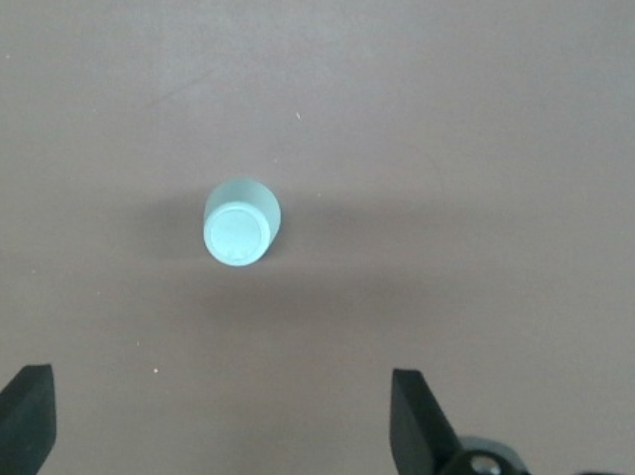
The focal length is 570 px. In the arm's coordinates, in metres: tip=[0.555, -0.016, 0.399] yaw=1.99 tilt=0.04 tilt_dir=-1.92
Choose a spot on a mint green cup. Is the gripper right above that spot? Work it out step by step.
Mint green cup: at (241, 226)
Going straight down, the gripper lands at: (260, 212)
Gap right in the image ≈ -0.016 m
Gap up in the image ≈ -0.011 m
Image right, in the arm's axes = (cos(yaw), sin(yaw)) = (cos(1.99), sin(1.99)) = (-0.407, 0.913)
Image up, in the arm's axes = (-sin(yaw), cos(yaw)) = (-0.913, -0.407)
Move = gap right × image right + gap up × image up = -0.016 × (-0.407, 0.913) + (-0.011) × (-0.913, -0.407) = (0.017, -0.010) m
New position = tip + move = (0.555, -0.016) + (0.017, -0.010) = (0.572, -0.026) m
Length of the move = √(0.017² + (-0.010)²) = 0.01972 m
Lined up (within 0.02 m)? 0.01972 < 0.02, so yes
